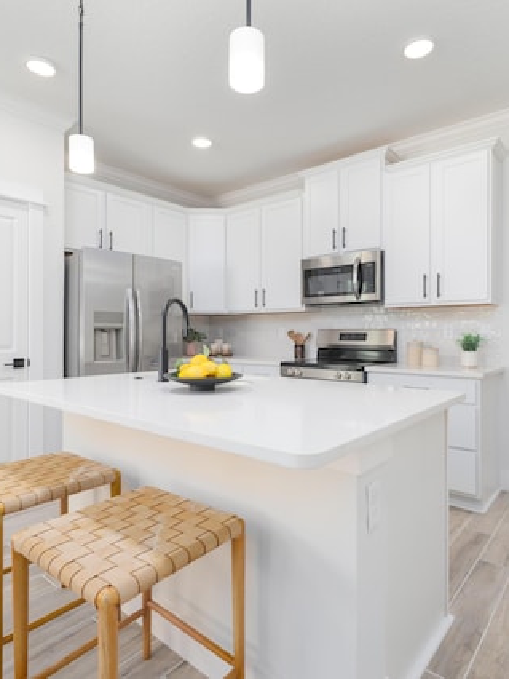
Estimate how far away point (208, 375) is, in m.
1.659
